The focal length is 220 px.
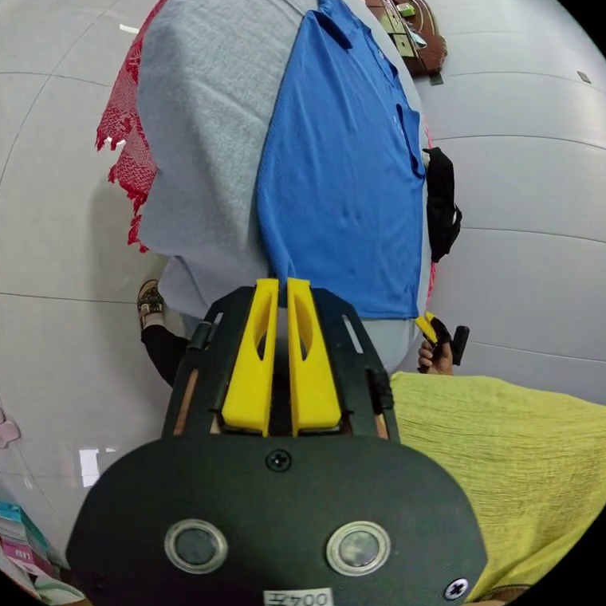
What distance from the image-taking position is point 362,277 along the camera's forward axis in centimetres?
34.7

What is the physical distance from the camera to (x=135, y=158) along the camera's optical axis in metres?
0.183

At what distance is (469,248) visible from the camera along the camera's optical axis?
0.987m

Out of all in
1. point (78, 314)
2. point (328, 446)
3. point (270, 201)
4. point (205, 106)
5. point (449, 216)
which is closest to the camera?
point (328, 446)

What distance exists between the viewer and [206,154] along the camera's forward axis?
0.429 feet

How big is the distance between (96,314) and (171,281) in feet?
2.004

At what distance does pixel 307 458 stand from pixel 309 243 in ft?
0.697

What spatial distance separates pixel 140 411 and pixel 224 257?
99.9 centimetres

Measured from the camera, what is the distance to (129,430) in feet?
2.353

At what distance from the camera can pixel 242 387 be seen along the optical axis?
0.070 metres

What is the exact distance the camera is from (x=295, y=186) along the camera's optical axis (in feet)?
0.673

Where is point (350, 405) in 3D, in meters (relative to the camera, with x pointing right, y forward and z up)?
(0.016, 0.069, -0.033)

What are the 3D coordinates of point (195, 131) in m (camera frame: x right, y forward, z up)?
(-0.075, 0.121, 0.124)

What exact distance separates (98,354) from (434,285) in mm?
1606

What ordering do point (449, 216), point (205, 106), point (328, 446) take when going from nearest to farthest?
point (328, 446) → point (205, 106) → point (449, 216)

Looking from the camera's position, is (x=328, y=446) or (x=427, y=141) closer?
(x=328, y=446)

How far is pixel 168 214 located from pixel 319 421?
0.739 feet

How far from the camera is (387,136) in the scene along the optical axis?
0.394 m

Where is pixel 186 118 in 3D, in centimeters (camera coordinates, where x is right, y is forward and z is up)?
(-8.4, 11.6, 13.6)

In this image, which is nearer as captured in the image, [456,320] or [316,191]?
[316,191]

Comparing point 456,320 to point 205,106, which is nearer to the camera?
point 205,106

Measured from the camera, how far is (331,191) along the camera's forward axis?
0.827ft

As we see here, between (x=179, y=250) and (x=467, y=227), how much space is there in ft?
4.321
